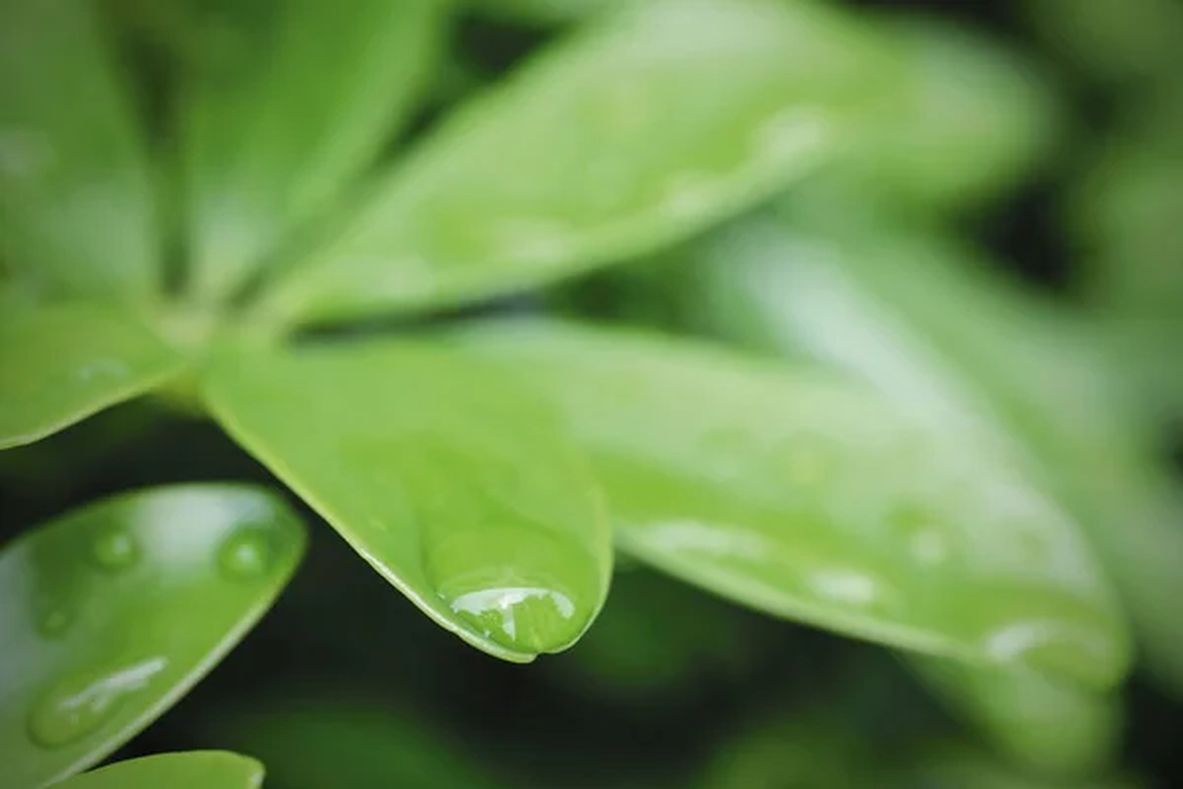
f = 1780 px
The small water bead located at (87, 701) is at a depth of 9.8cm.
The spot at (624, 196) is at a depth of 12.5cm.
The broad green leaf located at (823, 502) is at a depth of 11.5cm.
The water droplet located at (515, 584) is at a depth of 9.3cm.
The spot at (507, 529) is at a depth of 9.8cm.
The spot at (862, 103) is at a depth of 13.6cm.
